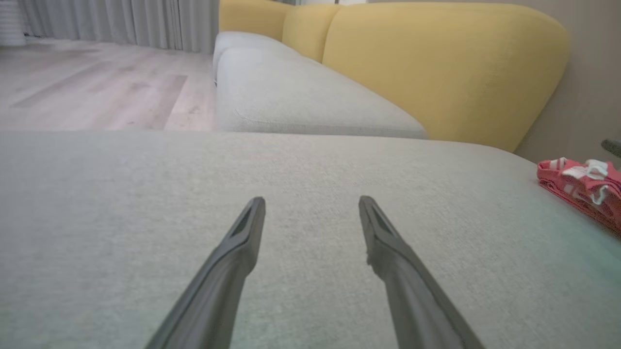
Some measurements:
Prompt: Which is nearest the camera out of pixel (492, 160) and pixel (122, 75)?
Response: pixel (492, 160)

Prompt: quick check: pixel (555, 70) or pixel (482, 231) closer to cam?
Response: pixel (482, 231)

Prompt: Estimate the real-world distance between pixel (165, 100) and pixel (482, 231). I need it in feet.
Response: 5.5

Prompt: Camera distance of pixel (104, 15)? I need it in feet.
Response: 8.3

